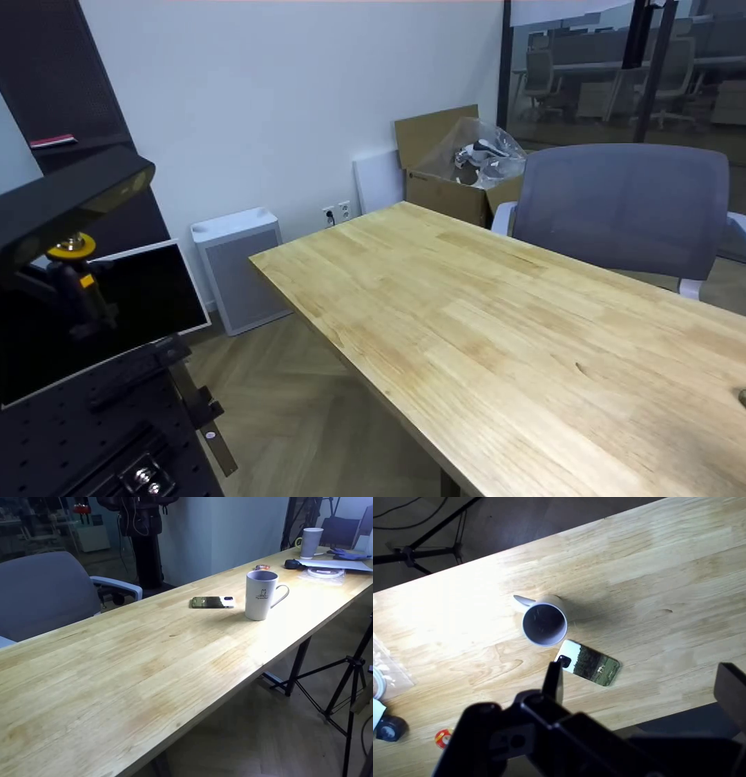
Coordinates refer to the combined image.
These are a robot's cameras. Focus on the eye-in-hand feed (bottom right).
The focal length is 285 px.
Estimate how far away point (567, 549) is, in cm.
60.4
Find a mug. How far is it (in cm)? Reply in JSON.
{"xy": [545, 625], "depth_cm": 64.0}
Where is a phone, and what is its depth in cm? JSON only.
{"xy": [589, 663], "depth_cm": 68.6}
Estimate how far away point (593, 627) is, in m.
0.666
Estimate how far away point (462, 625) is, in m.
0.649
